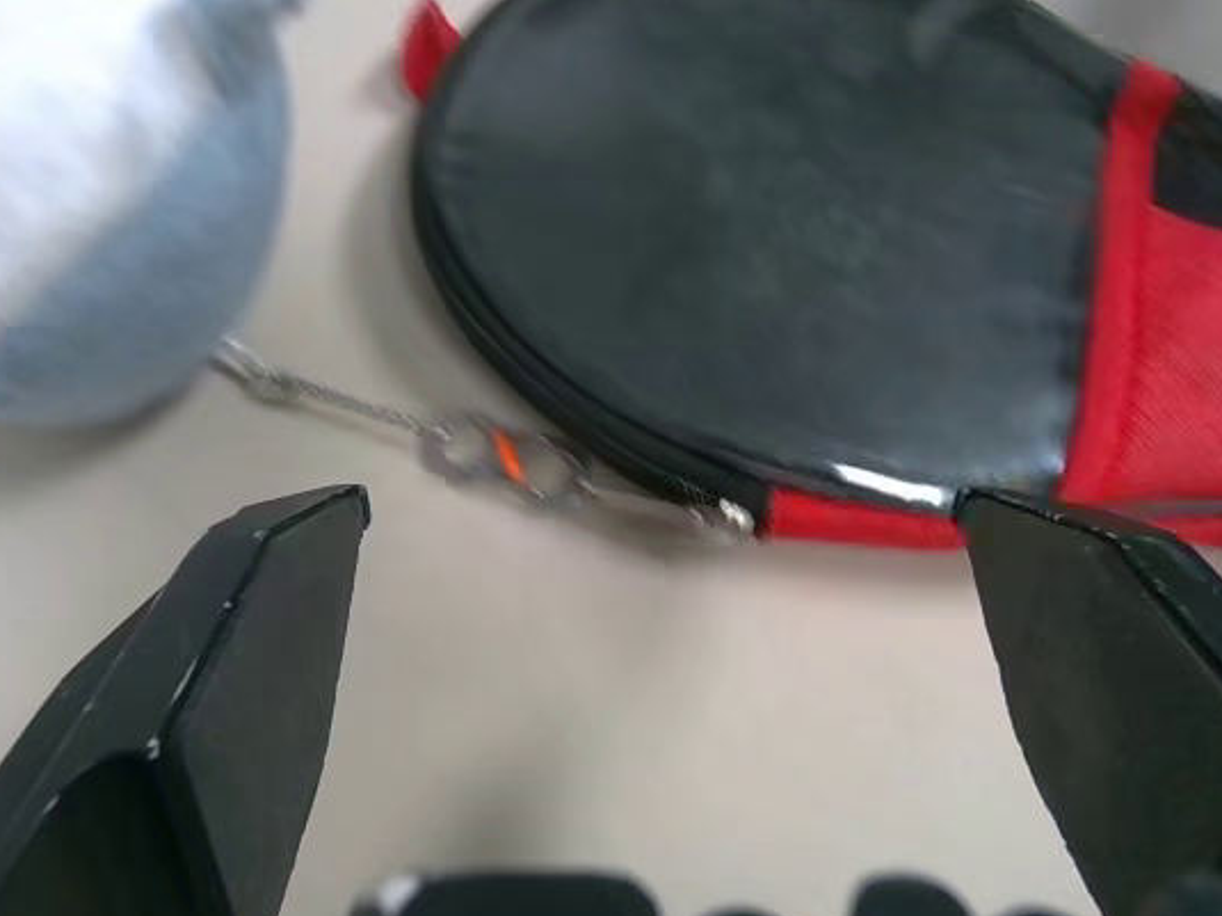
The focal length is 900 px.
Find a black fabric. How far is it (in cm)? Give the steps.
Pixel: (766, 183)
Edge pixels: (420, 157), (1091, 253)
Apparent span = sqrt((1091 - 420)**2 + (253 - 157)**2) = 678 px
Actual span ~ 14.4 cm
Distance from the camera = focal length * actual span / apparent span = 900 * 14.4 / 678 = 19.1 cm
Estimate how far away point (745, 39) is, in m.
0.220
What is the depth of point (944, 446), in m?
0.164
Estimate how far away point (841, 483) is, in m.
0.159
